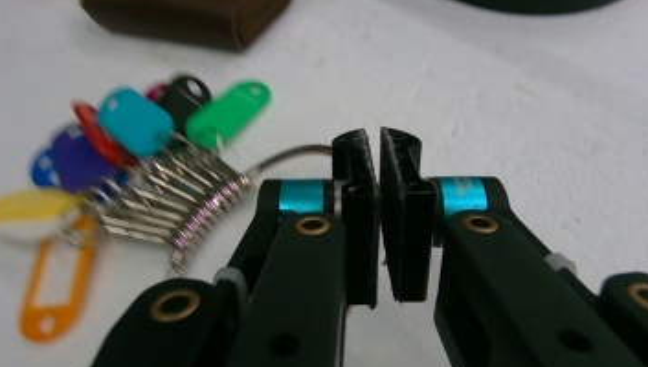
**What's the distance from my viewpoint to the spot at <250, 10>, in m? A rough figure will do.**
0.21m

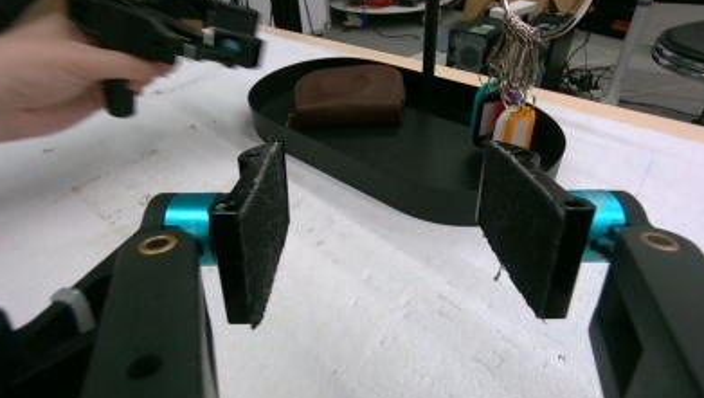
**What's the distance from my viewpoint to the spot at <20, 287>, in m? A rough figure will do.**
0.24m

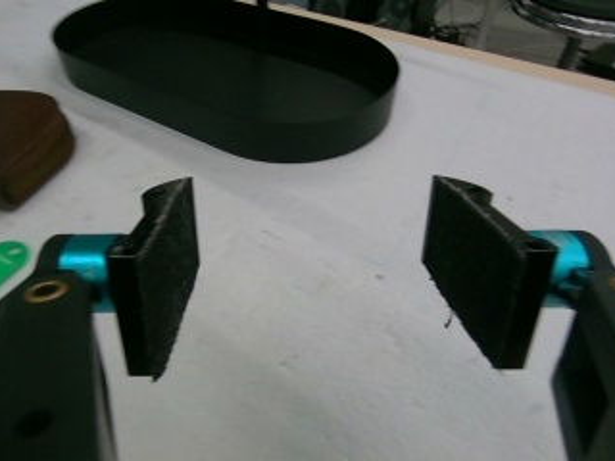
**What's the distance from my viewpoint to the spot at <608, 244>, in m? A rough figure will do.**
0.23m

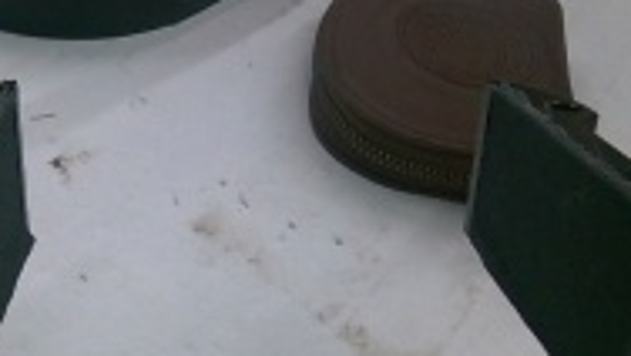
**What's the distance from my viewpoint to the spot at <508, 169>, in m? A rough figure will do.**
0.11m

